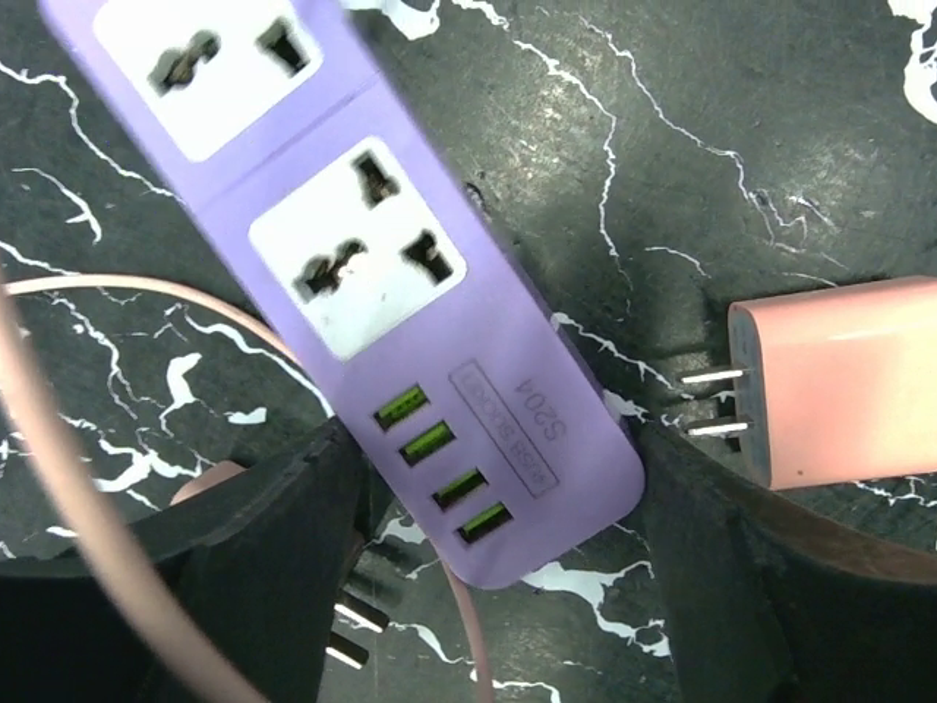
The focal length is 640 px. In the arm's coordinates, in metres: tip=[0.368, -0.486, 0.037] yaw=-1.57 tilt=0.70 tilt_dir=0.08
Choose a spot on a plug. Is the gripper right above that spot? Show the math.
Plug: at (849, 372)
Going straight down, the gripper lands at: (498, 432)
Offset right in the picture ≈ 0.074 m
Offset up in the picture ≈ 0.018 m
Picture right, in the arm's axes = (cos(yaw), sin(yaw)) = (cos(-1.57), sin(-1.57)) = (0.001, -1.000)
Picture up, in the arm's axes = (-sin(yaw), cos(yaw)) = (1.000, 0.001)
Move = offset right * picture right + offset up * picture up = 0.074 * (0.001, -1.000) + 0.018 * (1.000, 0.001) = (0.018, -0.074) m
New position = tip + move = (0.368, -0.486) + (0.018, -0.074) = (0.386, -0.560) m
Distance to move = sqrt(0.018^2 + (-0.074)^2) = 0.076 m
Lined up (within 0.02 m)? 0.076 >= 0.02, so no
